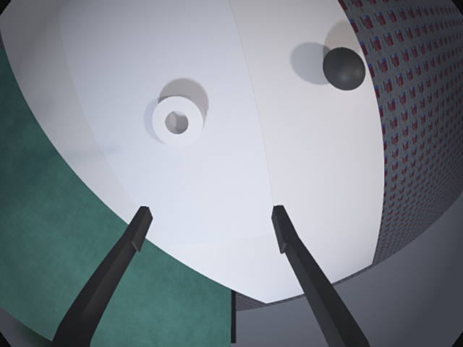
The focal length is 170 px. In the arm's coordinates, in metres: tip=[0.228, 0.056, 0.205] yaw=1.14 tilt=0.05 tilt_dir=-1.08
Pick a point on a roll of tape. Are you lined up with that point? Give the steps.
Roll of tape: at (167, 127)
Spot straight below the gripper: (223, 125)
Offset right in the image ≈ -0.074 m
Offset up in the image ≈ 0.006 m
Image right, in the arm's axes = (cos(yaw), sin(yaw)) = (cos(1.14), sin(1.14)) = (0.418, 0.909)
Image up, in the arm's axes = (-sin(yaw), cos(yaw)) = (-0.909, 0.418)
Move = offset right × image right + offset up × image up = -0.074 × (0.418, 0.909) + 0.006 × (-0.909, 0.418) = (-0.036, -0.065) m
Goal = tip + move = (0.228, 0.056) + (-0.036, -0.065) = (0.192, -0.009) m
Length of the move = √((-0.036)² + (-0.065)²) = 0.074 m
Lined up (within 0.02 m)? 0.074 ≥ 0.02, so no
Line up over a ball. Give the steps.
Ball: at (343, 69)
Spot straight below the gripper: (223, 125)
Offset right in the image ≈ 0.134 m
Offset up in the image ≈ 0.091 m
Image right, in the arm's axes = (cos(yaw), sin(yaw)) = (cos(1.14), sin(1.14)) = (0.418, 0.909)
Image up, in the arm's axes = (-sin(yaw), cos(yaw)) = (-0.909, 0.418)
Move = offset right × image right + offset up × image up = 0.134 × (0.418, 0.909) + 0.091 × (-0.909, 0.418) = (-0.027, 0.160) m
Goal = tip + move = (0.228, 0.056) + (-0.027, 0.160) = (0.201, 0.216) m
Length of the move = √((-0.027)² + 0.160²) = 0.162 m
Lined up before the move (within 0.02 m)? 0.162 ≥ 0.02, so no
